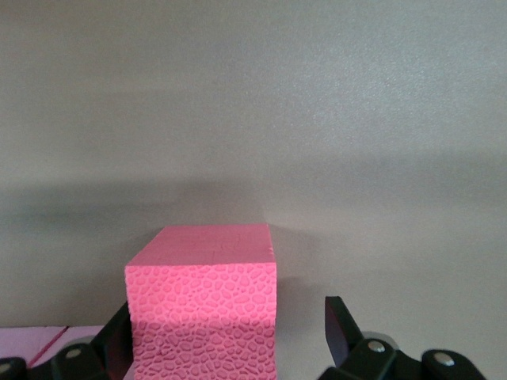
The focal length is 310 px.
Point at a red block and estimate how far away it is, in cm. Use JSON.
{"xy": [201, 283], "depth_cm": 11.8}
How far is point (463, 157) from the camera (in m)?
0.176
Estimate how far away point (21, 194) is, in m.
0.174
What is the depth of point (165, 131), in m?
0.169
